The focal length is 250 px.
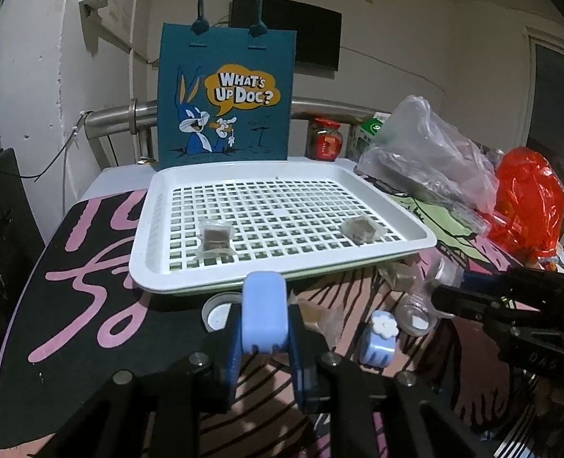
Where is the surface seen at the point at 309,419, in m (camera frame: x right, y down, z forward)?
(0.019, 0.113, 0.118)

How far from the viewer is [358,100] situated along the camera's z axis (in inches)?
67.49

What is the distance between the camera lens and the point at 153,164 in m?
0.466

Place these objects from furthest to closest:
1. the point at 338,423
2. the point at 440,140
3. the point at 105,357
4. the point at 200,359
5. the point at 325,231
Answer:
the point at 440,140 → the point at 325,231 → the point at 105,357 → the point at 200,359 → the point at 338,423

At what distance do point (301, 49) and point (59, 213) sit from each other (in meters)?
1.594

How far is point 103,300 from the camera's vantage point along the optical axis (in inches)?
6.60

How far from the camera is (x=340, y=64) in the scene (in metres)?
1.510

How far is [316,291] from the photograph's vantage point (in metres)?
0.215

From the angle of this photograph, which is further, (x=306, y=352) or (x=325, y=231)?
(x=325, y=231)

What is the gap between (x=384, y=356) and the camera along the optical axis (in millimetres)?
142

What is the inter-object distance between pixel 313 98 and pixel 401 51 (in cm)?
181.5

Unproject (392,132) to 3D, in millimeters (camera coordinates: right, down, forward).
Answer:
(238, -208, 472)

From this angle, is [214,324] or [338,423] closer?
[338,423]

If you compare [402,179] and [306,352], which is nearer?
[306,352]

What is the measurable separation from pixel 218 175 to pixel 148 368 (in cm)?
29.6

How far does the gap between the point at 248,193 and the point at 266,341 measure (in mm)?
268

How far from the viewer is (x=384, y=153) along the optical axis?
1.553 ft

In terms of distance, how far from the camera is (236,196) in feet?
1.097

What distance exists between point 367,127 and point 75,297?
644mm

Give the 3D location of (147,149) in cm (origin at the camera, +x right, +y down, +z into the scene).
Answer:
(-29.6, -18.3, 48.1)

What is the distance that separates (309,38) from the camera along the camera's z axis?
4.184ft

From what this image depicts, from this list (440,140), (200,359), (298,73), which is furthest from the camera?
(298,73)

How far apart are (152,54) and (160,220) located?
1.476 m
